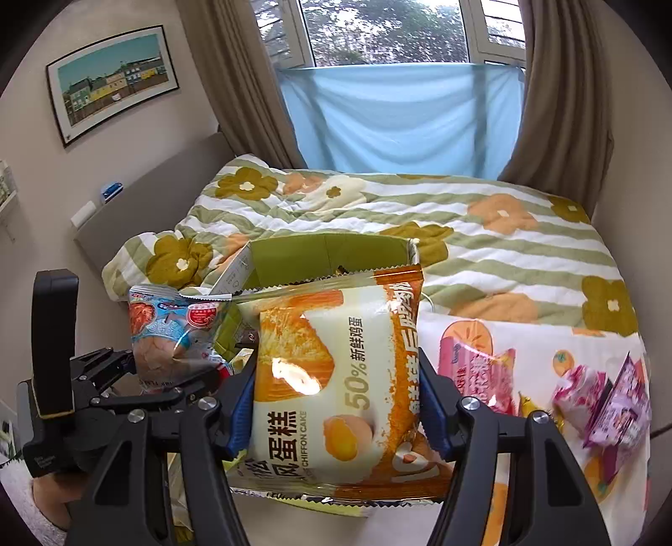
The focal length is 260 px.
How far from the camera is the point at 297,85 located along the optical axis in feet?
3.754

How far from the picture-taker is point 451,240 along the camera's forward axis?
75.4 cm

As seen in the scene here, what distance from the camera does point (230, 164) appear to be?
120.9 cm

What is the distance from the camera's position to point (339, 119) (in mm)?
1257

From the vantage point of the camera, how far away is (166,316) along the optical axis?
0.167 meters

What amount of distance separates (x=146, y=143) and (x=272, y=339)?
1427 mm

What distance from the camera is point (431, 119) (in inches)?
42.62

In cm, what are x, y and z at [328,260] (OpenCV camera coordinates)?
(-1.1, -3.7, 37.2)

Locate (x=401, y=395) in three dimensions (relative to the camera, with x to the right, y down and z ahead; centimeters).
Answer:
(2.1, 3.6, 7.7)

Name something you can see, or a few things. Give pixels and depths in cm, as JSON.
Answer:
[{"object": "box", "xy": [328, 256], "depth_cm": 36.9}, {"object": "striped flowered quilt", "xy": [483, 235], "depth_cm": 74.7}]

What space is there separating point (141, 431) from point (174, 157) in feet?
4.764

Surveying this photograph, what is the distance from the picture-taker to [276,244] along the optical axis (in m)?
0.374

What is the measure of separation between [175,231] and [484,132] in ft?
5.188

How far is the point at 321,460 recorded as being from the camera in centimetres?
6.7

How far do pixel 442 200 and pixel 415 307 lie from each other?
0.967 m

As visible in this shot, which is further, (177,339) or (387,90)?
(387,90)

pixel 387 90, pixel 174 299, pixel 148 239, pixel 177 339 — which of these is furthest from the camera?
pixel 387 90

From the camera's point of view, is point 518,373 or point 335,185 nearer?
point 518,373
